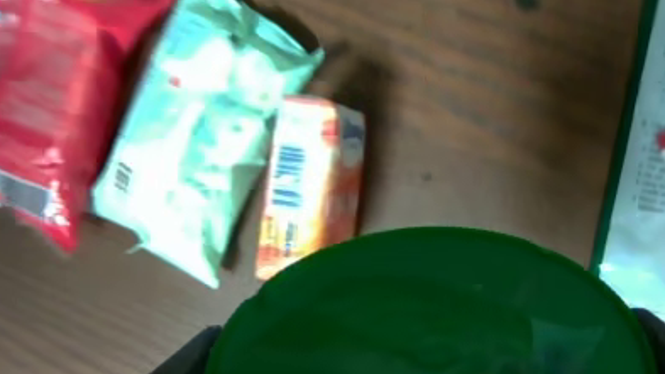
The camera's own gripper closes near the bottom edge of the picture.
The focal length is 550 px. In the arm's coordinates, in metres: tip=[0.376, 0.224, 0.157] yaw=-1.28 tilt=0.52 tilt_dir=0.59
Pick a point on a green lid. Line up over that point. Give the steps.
Green lid: at (434, 352)
Spot straight below the gripper: (414, 368)
Offset right in the picture ≈ 0.006 m
Offset up in the picture ≈ 0.009 m
Picture right, in the arm's axes = (cos(yaw), sin(yaw)) = (cos(-1.28), sin(-1.28)) = (0.287, -0.958)
Picture up, in the arm's axes = (-sin(yaw), cos(yaw)) = (0.958, 0.287)
Move = offset right * picture right + offset up * picture up = 0.006 * (0.287, -0.958) + 0.009 * (0.958, 0.287) = (0.010, -0.003) m
New position = tip + move = (0.376, 0.224) + (0.010, -0.003) = (0.386, 0.221) m
Distance to move = sqrt(0.010^2 + (-0.003)^2) = 0.010 m
Lined up to begin with (within 0.02 m)? 0.010 < 0.02, so yes
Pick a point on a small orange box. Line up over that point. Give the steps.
Small orange box: at (317, 149)
Spot straight below the gripper: (414, 368)
Offset right in the picture ≈ -0.057 m
Offset up in the picture ≈ 0.049 m
Picture right, in the arm's axes = (cos(yaw), sin(yaw)) = (cos(-1.28), sin(-1.28)) = (0.287, -0.958)
Picture up, in the arm's axes = (-sin(yaw), cos(yaw)) = (0.958, 0.287)
Move = offset right * picture right + offset up * picture up = -0.057 * (0.287, -0.958) + 0.049 * (0.958, 0.287) = (0.031, 0.069) m
New position = tip + move = (0.376, 0.224) + (0.031, 0.069) = (0.407, 0.293) m
Distance to move = sqrt(0.031^2 + 0.069^2) = 0.076 m
Lined up to begin with (within 0.02 m)? 0.076 >= 0.02, so no
